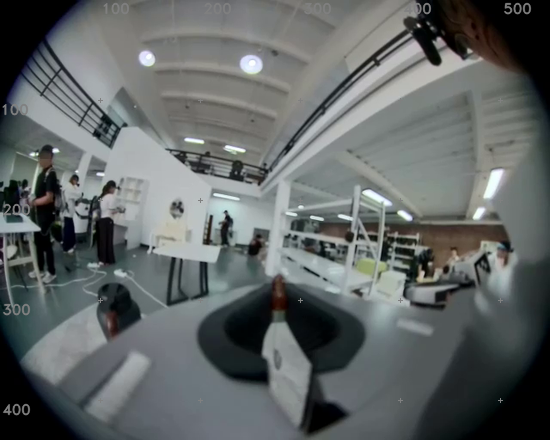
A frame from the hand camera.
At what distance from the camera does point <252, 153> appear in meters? Depth: 8.06 m.
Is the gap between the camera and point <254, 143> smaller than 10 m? yep
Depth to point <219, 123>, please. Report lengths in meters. Approximately 5.24 m.
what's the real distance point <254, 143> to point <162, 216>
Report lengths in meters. 6.47 m or so.
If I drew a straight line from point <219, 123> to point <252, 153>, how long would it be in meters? Around 3.08 m, point to point.
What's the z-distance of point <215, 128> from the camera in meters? That's 5.73 m.
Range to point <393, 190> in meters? About 2.42 m.
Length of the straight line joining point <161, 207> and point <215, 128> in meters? Best guess: 5.50 m.
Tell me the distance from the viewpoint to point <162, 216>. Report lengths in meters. The camera is 2.75 m from point <162, 216>.
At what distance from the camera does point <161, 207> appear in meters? 2.75 m.
